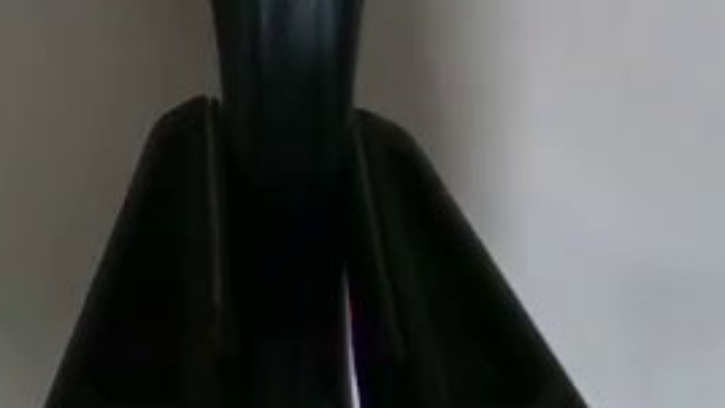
[request] How far from the camera would you say the point at (642,285) is?
[reply] 16.1 cm.
[request] If I drew a straight line from the point at (44,149) to the point at (642,285), how long would it be?
[reply] 10.4 cm.
[request] In this photo, does the point at (117,141) lie less than 7 cm from the point the shot was taken from? Return a boolean.
[reply] False
[request] Compare the depth of the point at (612,212) and the point at (133,85). Which is farther?
[reply] The point at (612,212).
[request] Estimate the camera's range to the point at (1,371).
[reply] 14.1 cm.
[request] Depth estimate for the point at (44,149), please.
[reply] 13.5 cm.
